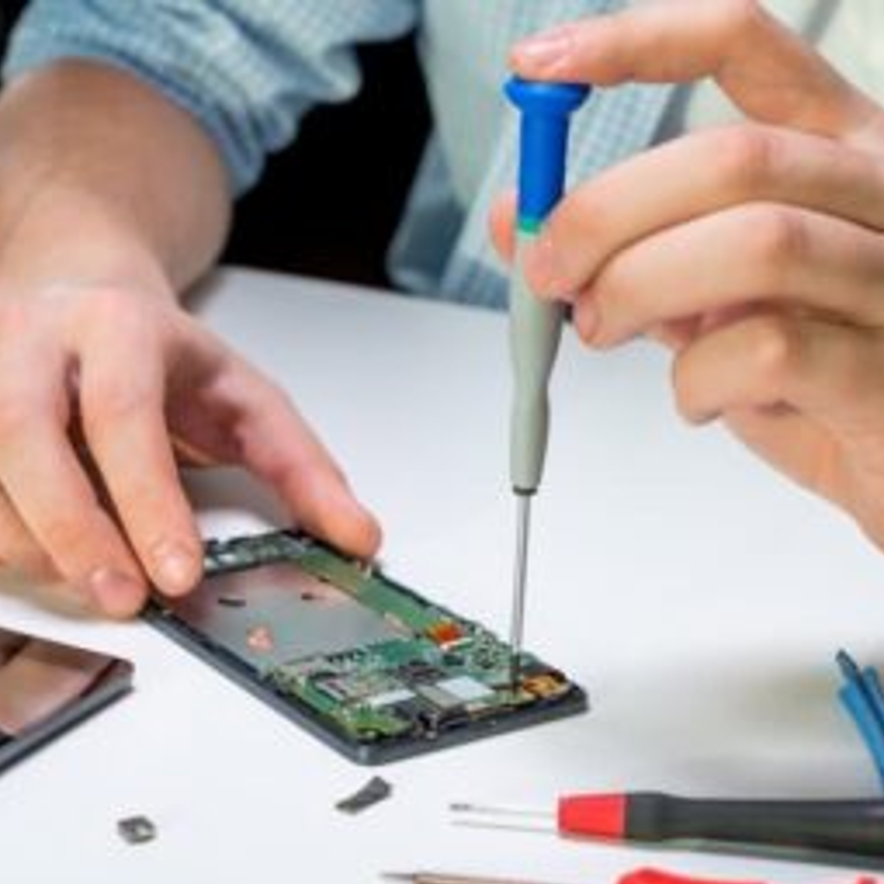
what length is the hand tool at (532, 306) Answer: 15.2 centimetres
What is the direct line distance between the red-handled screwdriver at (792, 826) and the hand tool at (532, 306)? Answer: 14.7 centimetres
